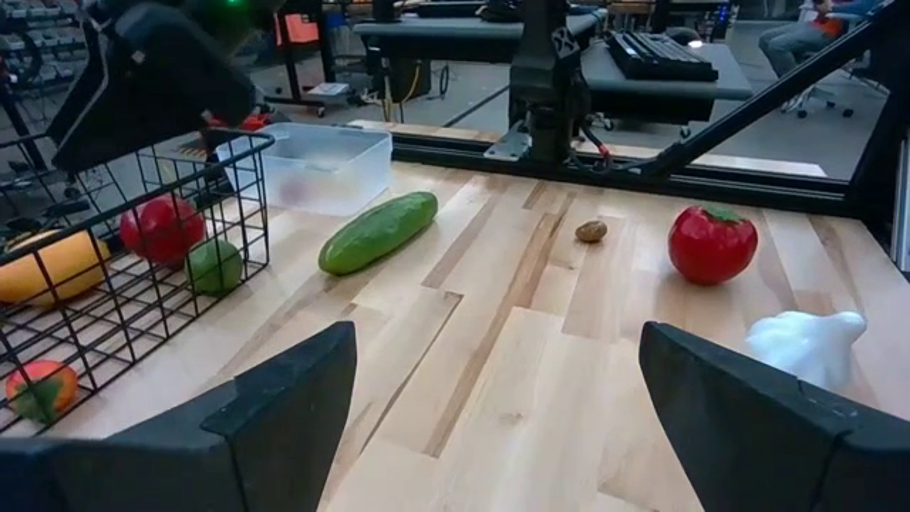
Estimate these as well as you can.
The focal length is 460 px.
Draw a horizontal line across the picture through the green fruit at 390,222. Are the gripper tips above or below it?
below
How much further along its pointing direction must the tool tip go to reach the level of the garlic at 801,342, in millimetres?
152 mm
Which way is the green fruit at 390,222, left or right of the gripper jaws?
left
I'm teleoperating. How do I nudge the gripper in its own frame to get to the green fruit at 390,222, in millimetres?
left 78 mm, down 63 mm and forward 338 mm
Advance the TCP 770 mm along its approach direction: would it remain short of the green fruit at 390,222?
no
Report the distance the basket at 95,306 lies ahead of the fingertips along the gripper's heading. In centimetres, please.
25.1 cm
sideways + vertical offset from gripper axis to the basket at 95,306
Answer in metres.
left 0.318 m and down 0.113 m
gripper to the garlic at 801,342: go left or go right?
right
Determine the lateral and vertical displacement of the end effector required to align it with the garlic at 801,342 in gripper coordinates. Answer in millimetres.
right 200 mm and down 88 mm
